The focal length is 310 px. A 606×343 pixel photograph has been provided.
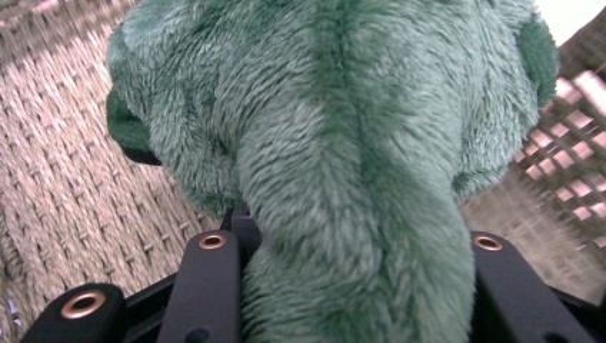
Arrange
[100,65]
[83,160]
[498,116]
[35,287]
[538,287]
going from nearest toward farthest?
1. [538,287]
2. [498,116]
3. [35,287]
4. [83,160]
5. [100,65]

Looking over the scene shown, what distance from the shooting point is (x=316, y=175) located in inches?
2.64

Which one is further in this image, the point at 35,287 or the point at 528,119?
the point at 35,287

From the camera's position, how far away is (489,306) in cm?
6.0

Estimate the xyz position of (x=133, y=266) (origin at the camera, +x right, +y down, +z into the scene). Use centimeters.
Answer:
(-9.0, 5.0, 16.4)

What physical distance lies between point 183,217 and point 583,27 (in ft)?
0.628

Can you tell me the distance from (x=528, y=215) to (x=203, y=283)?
0.178m

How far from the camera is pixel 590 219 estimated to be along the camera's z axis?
152 millimetres

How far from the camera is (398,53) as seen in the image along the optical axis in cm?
7.2

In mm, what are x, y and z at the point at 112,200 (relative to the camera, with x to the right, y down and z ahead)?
(-109, 17, 176)

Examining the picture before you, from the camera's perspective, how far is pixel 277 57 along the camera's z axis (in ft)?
0.248

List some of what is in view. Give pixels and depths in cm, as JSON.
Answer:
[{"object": "basket", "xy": [65, 177], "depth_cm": 17.9}, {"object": "plush toy", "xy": [335, 143], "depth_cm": 6.8}]

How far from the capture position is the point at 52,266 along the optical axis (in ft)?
0.533

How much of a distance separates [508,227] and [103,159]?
0.768 feet

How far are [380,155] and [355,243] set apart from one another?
0.066 ft

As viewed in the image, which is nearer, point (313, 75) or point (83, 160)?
point (313, 75)

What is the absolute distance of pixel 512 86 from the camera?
84 millimetres

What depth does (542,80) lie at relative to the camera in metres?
0.086
